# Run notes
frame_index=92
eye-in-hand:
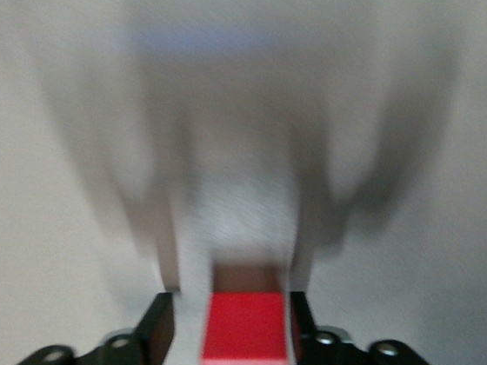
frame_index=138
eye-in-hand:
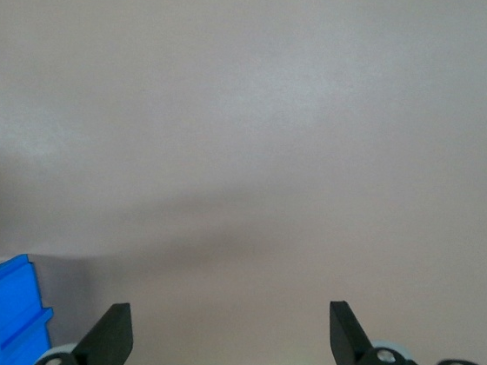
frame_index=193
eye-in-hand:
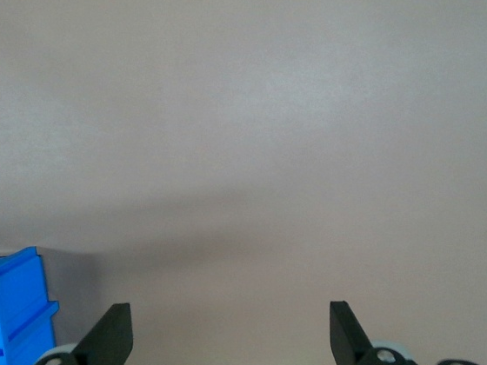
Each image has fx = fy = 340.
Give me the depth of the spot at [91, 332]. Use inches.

4.9 inches.

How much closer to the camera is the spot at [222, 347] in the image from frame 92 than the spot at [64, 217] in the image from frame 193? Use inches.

20.8 inches.

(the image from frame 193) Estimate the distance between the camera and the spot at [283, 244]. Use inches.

25.7 inches.

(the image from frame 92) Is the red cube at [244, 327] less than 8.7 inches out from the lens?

Yes.

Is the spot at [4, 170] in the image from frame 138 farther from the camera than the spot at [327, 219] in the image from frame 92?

Yes.

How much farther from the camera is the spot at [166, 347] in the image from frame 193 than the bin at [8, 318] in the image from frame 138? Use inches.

4.8 inches.

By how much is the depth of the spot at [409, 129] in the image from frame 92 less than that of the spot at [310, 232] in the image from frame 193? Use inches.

20.9 inches.

